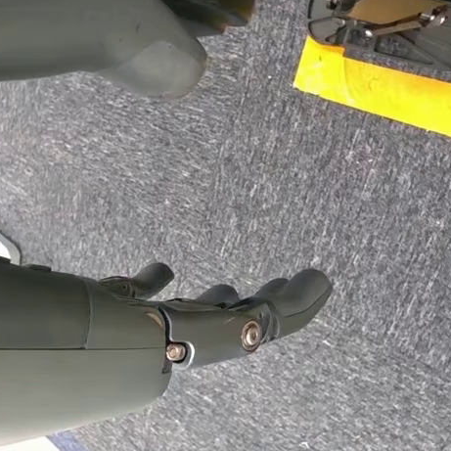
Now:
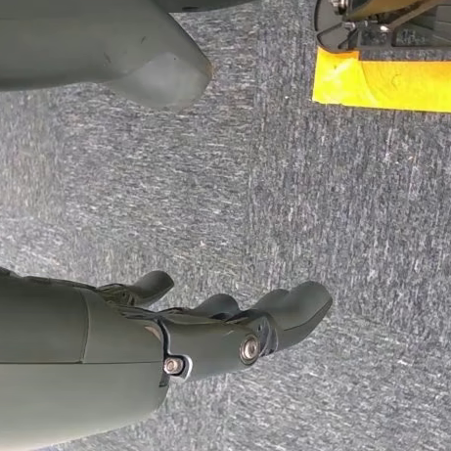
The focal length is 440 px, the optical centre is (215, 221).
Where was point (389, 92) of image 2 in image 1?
[364, 94]
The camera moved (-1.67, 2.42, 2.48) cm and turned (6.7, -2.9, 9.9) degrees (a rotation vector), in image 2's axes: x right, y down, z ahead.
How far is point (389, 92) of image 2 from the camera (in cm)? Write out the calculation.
In image 1: (364, 94)
Lens distortion: small
Without the rotation = (364, 94) rotated by (-6.7, 2.9, -9.9) degrees = (365, 121)
Disparity in y = 121 - 92 = 29 px
Pixels from centre = 121 - 221 = -100 px
Depth = (focal length · move down - pixels from centre · move ahead) / disparity = (440 · 2.42 - (-100) · 2.48) / 29 = (1064.8 - (-248)) / 29 = 1312.8 / 29 = 45.3 cm
